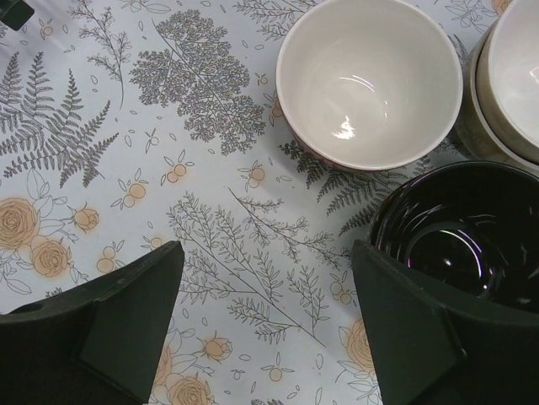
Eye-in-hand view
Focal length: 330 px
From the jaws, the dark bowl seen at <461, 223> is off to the right as seen in the photo.
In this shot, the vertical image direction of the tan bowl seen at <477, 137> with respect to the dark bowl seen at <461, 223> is up.
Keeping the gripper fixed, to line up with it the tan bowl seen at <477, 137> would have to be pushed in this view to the left.
